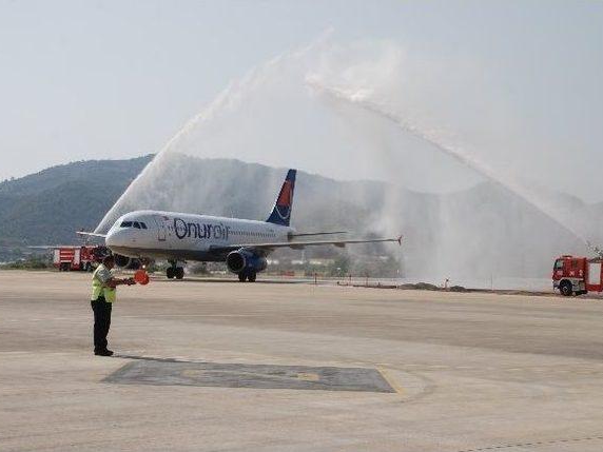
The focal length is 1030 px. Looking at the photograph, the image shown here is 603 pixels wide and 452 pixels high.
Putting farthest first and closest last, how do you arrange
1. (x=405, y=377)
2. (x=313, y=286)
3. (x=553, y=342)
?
(x=313, y=286) > (x=553, y=342) > (x=405, y=377)

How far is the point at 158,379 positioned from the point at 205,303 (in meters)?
22.5

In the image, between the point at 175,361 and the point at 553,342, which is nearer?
the point at 175,361

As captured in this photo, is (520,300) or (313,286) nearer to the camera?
(520,300)

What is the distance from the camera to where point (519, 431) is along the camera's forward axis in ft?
35.9

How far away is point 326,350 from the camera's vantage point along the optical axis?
2021 cm

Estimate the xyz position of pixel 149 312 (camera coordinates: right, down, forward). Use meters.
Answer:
(-4.58, 2.60, 30.97)

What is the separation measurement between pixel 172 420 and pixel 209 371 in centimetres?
482

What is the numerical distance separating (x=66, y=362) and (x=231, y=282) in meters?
50.0

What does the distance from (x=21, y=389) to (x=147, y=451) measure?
171 inches

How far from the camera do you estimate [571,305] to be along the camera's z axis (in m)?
45.0

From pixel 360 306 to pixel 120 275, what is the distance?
36878mm

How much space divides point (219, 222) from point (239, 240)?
298 centimetres

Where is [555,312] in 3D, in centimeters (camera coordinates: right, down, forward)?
(931, 317, 3795)

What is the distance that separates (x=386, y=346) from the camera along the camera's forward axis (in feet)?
70.4

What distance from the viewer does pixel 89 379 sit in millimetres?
14350

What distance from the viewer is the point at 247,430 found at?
34.6 ft

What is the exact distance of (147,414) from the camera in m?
11.4

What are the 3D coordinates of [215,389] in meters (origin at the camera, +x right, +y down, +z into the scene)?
(-1.14, 2.17, 13.70)

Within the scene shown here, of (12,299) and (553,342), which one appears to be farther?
(12,299)

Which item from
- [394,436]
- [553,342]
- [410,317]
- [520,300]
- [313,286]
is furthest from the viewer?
[313,286]

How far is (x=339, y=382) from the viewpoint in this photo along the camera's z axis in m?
14.8

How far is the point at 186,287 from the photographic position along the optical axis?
178 ft
